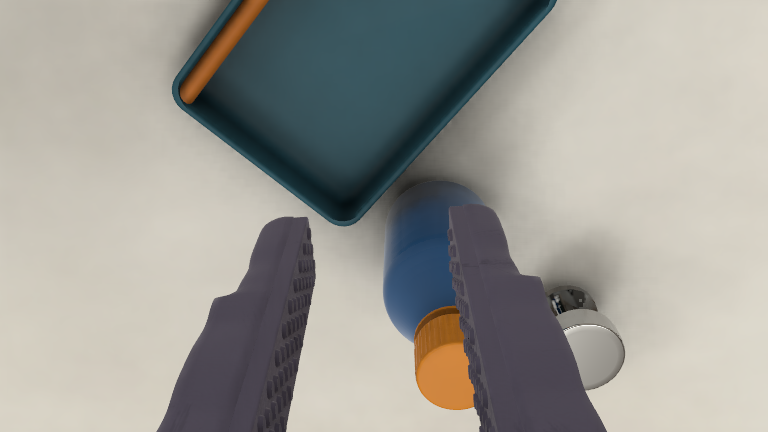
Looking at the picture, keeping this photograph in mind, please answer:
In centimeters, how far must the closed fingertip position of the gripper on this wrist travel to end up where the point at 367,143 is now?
15.7

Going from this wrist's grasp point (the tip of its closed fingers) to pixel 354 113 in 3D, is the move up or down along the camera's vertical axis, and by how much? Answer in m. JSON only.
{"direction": "up", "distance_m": 0.053}

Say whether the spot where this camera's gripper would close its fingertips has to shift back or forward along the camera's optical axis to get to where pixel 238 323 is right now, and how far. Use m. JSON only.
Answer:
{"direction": "back", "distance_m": 0.048}

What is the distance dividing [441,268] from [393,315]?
30 millimetres

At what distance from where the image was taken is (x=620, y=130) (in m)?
0.318

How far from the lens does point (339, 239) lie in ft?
1.125

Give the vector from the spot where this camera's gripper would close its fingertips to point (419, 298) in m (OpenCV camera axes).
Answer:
(0.014, 0.024, 0.087)

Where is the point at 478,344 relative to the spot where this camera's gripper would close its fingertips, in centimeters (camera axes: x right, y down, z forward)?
(1.6, 1.4, -5.7)

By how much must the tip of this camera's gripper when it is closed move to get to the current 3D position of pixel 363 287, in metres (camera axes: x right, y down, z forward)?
(-0.010, 0.030, 0.185)

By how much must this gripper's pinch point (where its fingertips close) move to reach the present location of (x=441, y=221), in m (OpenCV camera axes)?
(0.024, -0.004, 0.113)

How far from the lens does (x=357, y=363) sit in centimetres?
37.2

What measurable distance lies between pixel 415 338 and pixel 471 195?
0.310 ft

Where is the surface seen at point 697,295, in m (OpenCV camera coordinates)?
(0.161, 0.041, 0.352)

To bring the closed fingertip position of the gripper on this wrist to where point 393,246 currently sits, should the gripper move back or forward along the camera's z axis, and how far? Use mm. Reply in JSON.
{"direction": "forward", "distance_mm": 118}

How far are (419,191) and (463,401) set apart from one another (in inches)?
4.48

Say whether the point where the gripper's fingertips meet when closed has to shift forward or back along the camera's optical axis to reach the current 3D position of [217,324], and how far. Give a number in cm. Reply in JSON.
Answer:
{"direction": "back", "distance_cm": 4.7}

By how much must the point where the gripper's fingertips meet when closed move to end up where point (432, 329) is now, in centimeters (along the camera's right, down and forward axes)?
(1.7, 3.2, 6.6)

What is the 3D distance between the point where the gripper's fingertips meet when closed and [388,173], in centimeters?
14.4

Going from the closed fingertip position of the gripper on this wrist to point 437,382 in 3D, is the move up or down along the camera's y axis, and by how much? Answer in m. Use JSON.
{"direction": "down", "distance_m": 0.049}

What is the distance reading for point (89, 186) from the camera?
0.334 meters
